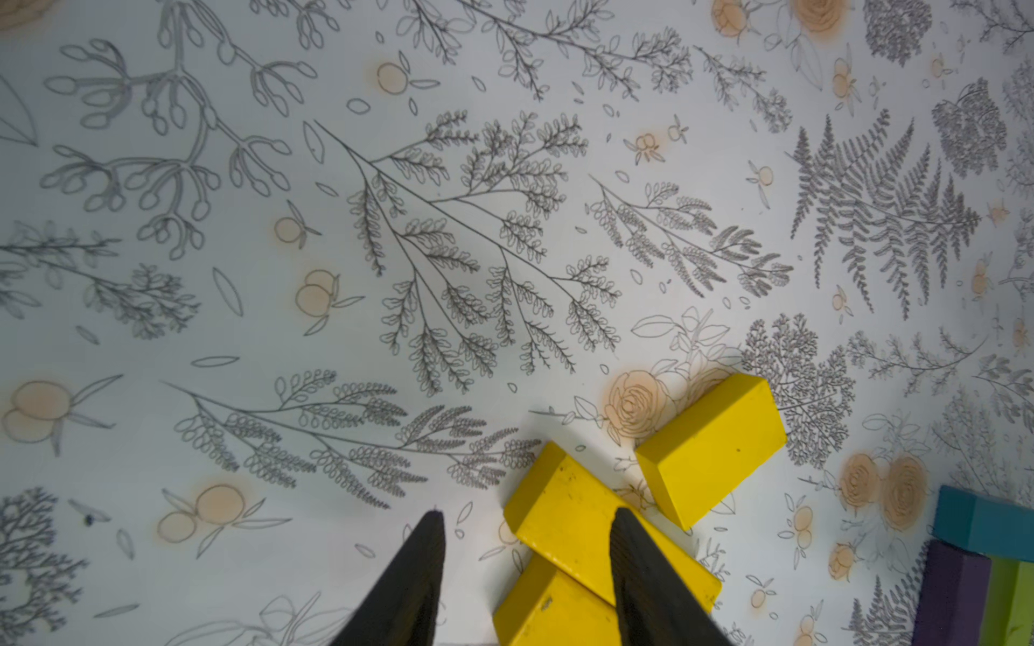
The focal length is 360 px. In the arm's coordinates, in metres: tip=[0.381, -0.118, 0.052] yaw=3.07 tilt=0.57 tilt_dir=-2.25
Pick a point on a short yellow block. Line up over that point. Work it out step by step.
Short yellow block: pixel (551, 611)
Spot straight below the gripper: (487, 473)
Gap right in the picture ≈ 0.018 m
Gap up in the picture ≈ -0.041 m
Picture right, in the arm's axes = (cos(yaw), sin(yaw)) = (cos(3.07), sin(3.07)) = (-0.997, 0.072)
Picture up, in the arm's axes = (-sin(yaw), cos(yaw)) = (-0.072, -0.997)
Move = gap right × picture right + gap up × picture up = 0.018 × (-0.997, 0.072) + (-0.041) × (-0.072, -0.997) = (-0.015, 0.042) m
New position = tip + move = (0.381, -0.118) + (-0.015, 0.042) = (0.366, -0.076) m
Length of the move = √((-0.015)² + 0.042²) = 0.045 m
Already lined up (within 0.02 m)? 0.045 ≥ 0.02, so no
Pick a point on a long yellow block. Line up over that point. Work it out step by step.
Long yellow block: pixel (719, 440)
Spot straight below the gripper: (487, 473)
Gap right in the picture ≈ 0.089 m
Gap up in the picture ≈ 0.006 m
Picture right, in the arm's axes = (cos(yaw), sin(yaw)) = (cos(3.07), sin(3.07)) = (-0.997, 0.072)
Picture up, in the arm's axes = (-sin(yaw), cos(yaw)) = (-0.072, -0.997)
Move = gap right × picture right + gap up × picture up = 0.089 × (-0.997, 0.072) + 0.006 × (-0.072, -0.997) = (-0.089, 0.000) m
New position = tip + move = (0.381, -0.118) + (-0.089, 0.000) = (0.292, -0.118) m
Length of the move = √((-0.089)² + 0.000²) = 0.089 m
Already lined up (within 0.02 m)? 0.089 ≥ 0.02, so no
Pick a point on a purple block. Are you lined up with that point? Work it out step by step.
Purple block: pixel (949, 595)
Spot straight below the gripper: (487, 473)
Gap right in the picture ≈ 0.257 m
Gap up in the picture ≈ -0.094 m
Picture right, in the arm's axes = (cos(yaw), sin(yaw)) = (cos(3.07), sin(3.07)) = (-0.997, 0.072)
Picture up, in the arm's axes = (-sin(yaw), cos(yaw)) = (-0.072, -0.997)
Move = gap right × picture right + gap up × picture up = 0.257 × (-0.997, 0.072) + (-0.094) × (-0.072, -0.997) = (-0.249, 0.112) m
New position = tip + move = (0.381, -0.118) + (-0.249, 0.112) = (0.132, -0.006) m
Length of the move = √((-0.249)² + 0.112²) = 0.273 m
Lined up (within 0.02 m)? 0.273 ≥ 0.02, so no
